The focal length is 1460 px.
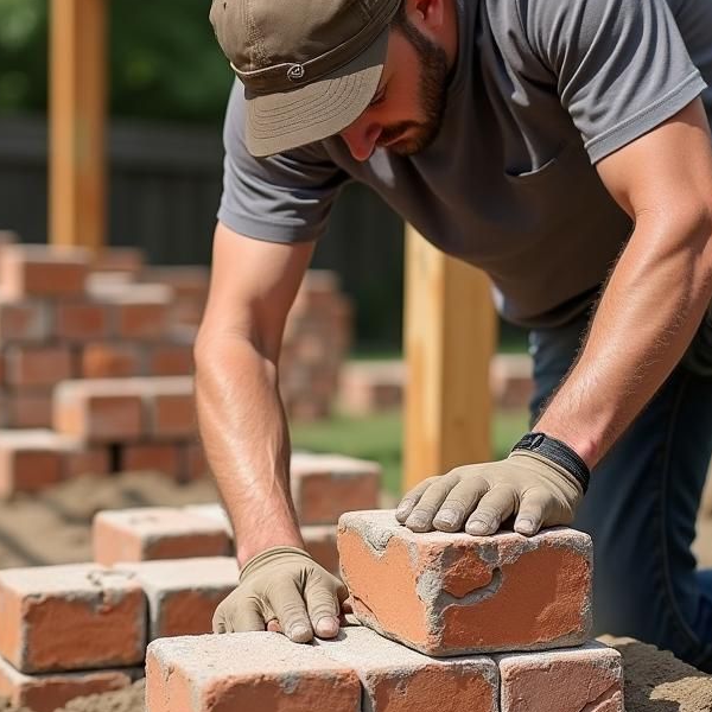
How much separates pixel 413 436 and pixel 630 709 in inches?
74.1

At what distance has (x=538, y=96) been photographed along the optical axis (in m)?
2.70

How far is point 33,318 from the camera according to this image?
6750 mm

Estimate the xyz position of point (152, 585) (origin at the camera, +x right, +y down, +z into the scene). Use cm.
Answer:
(-44, 50, 316)

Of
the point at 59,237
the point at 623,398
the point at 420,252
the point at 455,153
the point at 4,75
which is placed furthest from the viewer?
the point at 4,75

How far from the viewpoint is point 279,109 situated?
8.37 ft

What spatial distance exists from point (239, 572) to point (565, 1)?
1.22 meters

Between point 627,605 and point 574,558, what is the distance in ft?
3.40

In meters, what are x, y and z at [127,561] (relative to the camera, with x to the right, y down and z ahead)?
(-0.56, 0.51, 3.57)

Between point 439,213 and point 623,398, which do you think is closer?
point 623,398

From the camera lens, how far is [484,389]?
4288mm

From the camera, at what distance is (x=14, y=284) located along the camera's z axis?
6.71 meters

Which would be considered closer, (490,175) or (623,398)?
(623,398)

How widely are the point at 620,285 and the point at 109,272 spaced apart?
18.2ft

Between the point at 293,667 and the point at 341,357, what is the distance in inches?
285

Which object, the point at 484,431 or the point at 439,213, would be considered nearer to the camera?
the point at 439,213

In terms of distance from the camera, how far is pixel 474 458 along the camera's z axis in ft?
14.0

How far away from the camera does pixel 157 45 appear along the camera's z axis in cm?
1606

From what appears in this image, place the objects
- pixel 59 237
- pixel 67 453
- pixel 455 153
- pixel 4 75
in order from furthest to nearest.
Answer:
1. pixel 4 75
2. pixel 59 237
3. pixel 67 453
4. pixel 455 153

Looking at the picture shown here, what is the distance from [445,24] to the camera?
8.74 ft

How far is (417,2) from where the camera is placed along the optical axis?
2.60 m

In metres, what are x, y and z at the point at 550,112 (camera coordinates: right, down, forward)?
(0.36, -0.45, 2.73)

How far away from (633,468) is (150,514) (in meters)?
1.27
